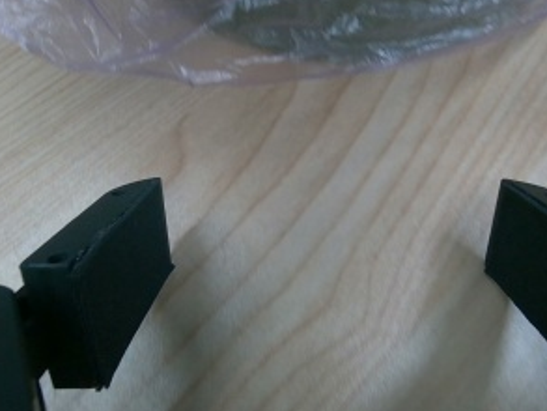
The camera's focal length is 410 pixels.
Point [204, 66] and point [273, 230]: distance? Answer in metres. 0.061 m.
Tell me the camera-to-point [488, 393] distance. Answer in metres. 0.086 m.
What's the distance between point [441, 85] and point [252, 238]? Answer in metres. 0.076 m.
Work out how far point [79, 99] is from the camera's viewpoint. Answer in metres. 0.127 m.
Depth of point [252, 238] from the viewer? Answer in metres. 0.105 m.
